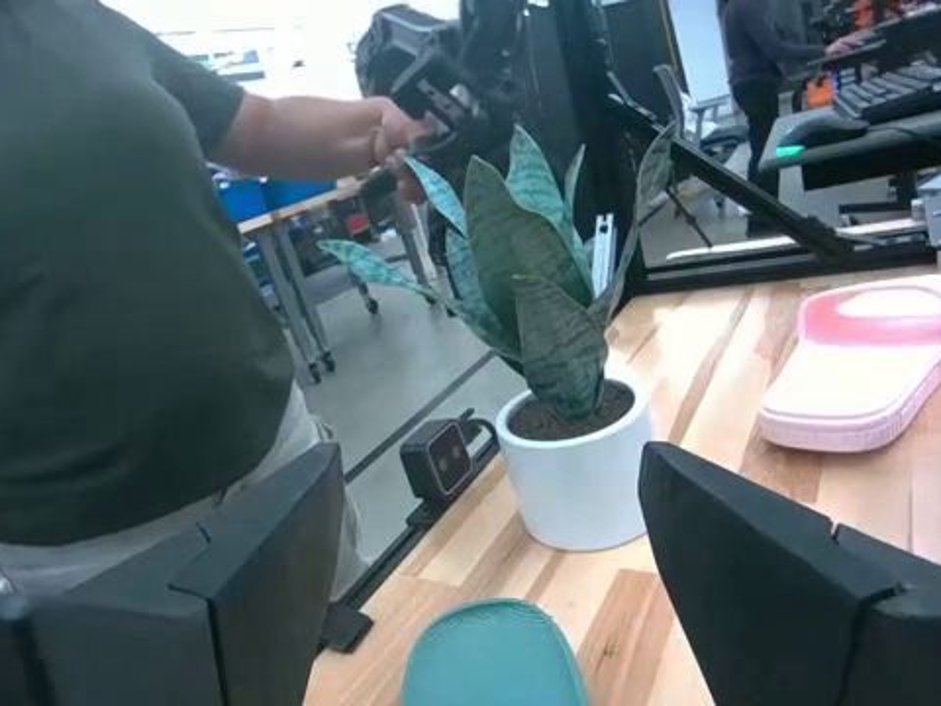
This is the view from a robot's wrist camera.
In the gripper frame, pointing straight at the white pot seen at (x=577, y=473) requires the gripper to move down.
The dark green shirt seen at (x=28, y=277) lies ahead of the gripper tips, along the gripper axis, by 30.9cm.
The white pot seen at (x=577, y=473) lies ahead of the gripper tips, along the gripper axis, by 21.8cm.
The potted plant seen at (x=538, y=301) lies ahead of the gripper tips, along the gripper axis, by 21.5cm.
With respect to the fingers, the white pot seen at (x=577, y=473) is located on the right.
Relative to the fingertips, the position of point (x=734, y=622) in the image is lower.
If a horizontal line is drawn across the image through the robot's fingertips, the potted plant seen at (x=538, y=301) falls above it.
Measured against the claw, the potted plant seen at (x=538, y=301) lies right.
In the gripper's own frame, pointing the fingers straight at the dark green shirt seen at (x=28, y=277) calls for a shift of 27.7cm to the left and 4.1cm down.
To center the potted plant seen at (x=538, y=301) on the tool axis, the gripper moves 4.2cm to the right and 3.1cm down.
